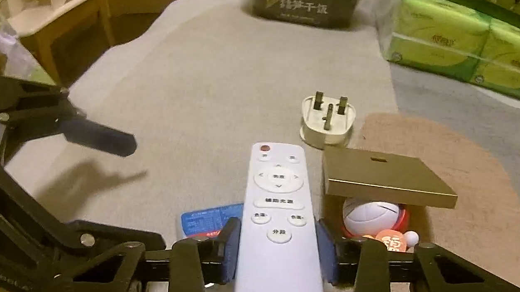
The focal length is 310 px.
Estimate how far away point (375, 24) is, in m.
0.471
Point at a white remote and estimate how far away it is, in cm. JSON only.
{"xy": [278, 271], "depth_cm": 11.1}
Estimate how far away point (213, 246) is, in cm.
9.9
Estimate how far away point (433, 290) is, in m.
0.062
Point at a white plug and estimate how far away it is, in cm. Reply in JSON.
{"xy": [328, 118], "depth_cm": 24.9}
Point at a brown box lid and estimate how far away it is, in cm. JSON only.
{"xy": [352, 172], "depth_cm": 19.1}
